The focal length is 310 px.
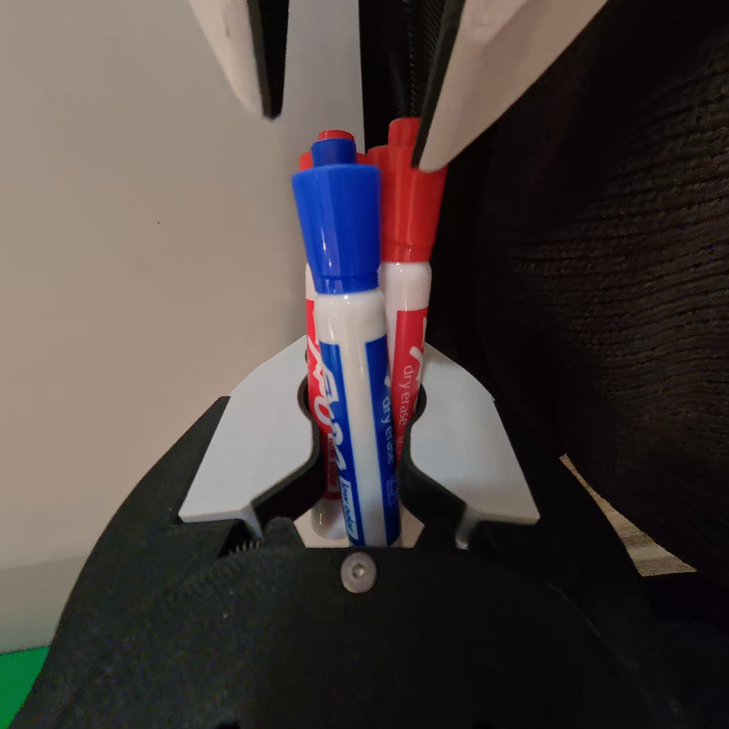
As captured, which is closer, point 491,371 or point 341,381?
point 341,381

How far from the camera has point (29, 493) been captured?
6.79 inches

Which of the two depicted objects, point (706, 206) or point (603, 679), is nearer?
point (603, 679)

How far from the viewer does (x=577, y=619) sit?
0.148ft

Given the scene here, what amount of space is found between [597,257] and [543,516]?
104 mm

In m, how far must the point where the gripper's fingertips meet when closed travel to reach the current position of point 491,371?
0.097

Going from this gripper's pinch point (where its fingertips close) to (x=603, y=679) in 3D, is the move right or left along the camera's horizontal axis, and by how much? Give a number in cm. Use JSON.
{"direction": "right", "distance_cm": 3.3}

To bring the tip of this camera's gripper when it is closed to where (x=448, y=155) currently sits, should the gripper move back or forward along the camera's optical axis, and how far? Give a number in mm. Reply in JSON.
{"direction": "back", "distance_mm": 90}

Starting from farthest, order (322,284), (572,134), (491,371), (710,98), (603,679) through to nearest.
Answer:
(491,371), (572,134), (710,98), (322,284), (603,679)

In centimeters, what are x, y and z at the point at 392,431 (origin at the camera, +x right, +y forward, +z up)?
(0.8, 8.5, -1.9)

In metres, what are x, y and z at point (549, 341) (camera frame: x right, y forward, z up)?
(0.088, 0.146, 0.011)

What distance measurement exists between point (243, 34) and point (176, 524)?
0.084 metres

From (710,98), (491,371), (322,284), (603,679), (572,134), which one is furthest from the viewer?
(491,371)

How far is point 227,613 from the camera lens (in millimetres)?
45

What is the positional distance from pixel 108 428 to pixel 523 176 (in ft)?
0.766

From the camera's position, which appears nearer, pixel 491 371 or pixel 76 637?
pixel 76 637

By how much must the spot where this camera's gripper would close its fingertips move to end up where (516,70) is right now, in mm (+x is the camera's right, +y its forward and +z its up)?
(23, -101, 33)

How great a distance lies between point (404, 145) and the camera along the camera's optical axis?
0.212 feet

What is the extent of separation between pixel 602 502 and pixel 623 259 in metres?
0.200

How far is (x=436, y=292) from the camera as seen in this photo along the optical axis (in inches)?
6.59

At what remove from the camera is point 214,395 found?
0.524 feet

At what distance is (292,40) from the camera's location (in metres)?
0.108

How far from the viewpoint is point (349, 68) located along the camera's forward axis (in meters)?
0.112

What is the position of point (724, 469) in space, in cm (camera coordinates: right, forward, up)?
(15.0, 12.8, -4.4)

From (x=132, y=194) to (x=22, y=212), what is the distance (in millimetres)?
43

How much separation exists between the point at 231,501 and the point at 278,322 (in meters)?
0.097

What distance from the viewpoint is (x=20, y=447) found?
0.161 m
